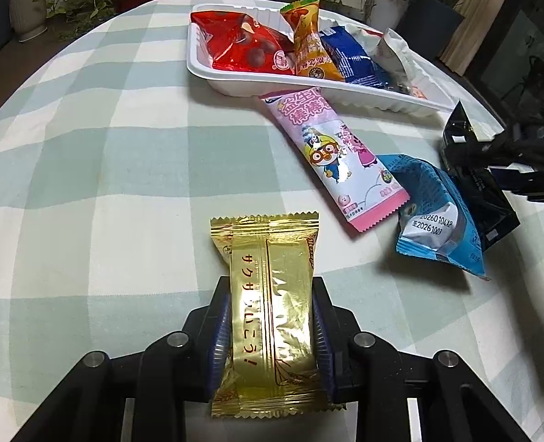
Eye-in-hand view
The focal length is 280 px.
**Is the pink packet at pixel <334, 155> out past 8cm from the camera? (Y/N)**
Y.

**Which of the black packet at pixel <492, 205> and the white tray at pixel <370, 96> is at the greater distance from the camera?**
The white tray.

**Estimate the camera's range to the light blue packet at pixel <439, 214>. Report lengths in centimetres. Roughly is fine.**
13cm.

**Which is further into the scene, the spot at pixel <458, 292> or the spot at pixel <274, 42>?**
The spot at pixel <274, 42>.

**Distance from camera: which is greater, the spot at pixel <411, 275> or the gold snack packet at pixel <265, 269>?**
The spot at pixel <411, 275>.

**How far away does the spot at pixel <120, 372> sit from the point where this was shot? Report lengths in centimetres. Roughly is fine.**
6cm.

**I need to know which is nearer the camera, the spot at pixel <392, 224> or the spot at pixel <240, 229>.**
The spot at pixel <240, 229>.

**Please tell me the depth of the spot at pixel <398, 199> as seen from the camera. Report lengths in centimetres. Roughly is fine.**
17cm.

